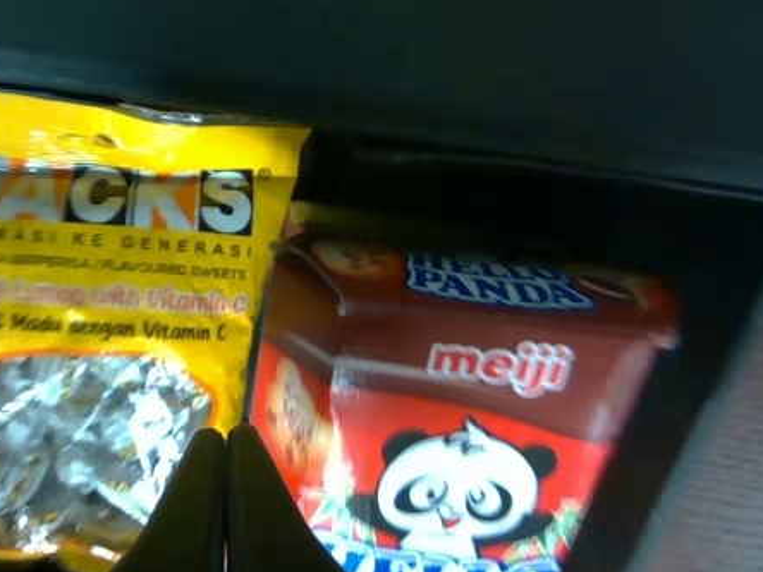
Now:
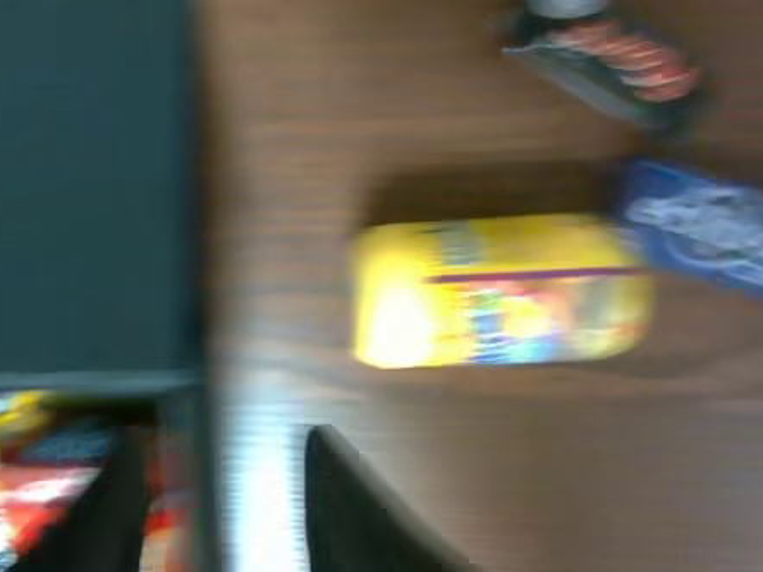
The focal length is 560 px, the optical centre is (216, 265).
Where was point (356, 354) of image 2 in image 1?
out of view
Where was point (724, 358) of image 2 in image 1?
out of view
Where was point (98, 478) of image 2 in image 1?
on the gripper
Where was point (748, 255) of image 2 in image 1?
out of view
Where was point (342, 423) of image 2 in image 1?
hidden
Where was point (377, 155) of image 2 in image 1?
out of view
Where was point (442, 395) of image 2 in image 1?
out of view
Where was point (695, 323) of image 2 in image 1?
out of view
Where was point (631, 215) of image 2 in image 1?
out of view
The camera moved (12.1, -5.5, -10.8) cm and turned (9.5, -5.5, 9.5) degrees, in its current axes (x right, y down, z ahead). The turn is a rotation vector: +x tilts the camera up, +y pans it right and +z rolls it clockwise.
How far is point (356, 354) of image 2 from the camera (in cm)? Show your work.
Match in image 1: out of view, so can't triangulate
Depth: about 26.1 cm
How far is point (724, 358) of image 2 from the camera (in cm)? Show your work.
Match in image 1: out of view, so can't triangulate
Depth: about 24.4 cm
